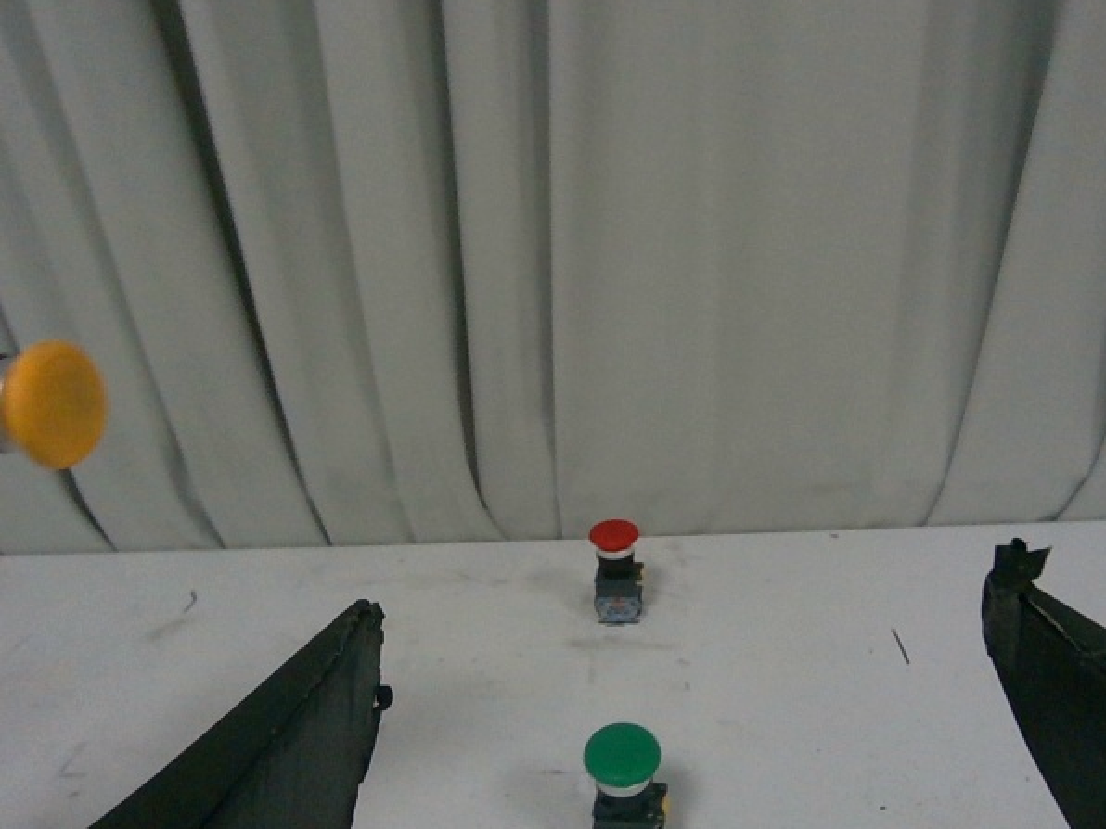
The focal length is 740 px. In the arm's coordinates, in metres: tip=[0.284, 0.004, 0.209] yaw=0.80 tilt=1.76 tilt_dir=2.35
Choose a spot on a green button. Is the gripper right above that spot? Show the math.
Green button: pixel (620, 752)
Where the gripper would land: below the image
Offset right in the image ≈ -0.010 m
Offset up in the image ≈ 0.198 m
Image right, in the arm's axes = (cos(yaw), sin(yaw)) = (cos(0.80), sin(0.80)) = (0.697, 0.717)
Image up, in the arm's axes = (-sin(yaw), cos(yaw)) = (-0.717, 0.697)
Move = offset right × image right + offset up × image up = -0.010 × (0.697, 0.717) + 0.198 × (-0.717, 0.697) = (-0.149, 0.131) m
Target = tip + move = (0.284, 0.004) + (-0.149, 0.131) = (0.135, 0.135) m
Distance to move = √((-0.149)² + 0.131²) = 0.198 m
Lined up (within 0.02 m)? 0.198 ≥ 0.02, so no
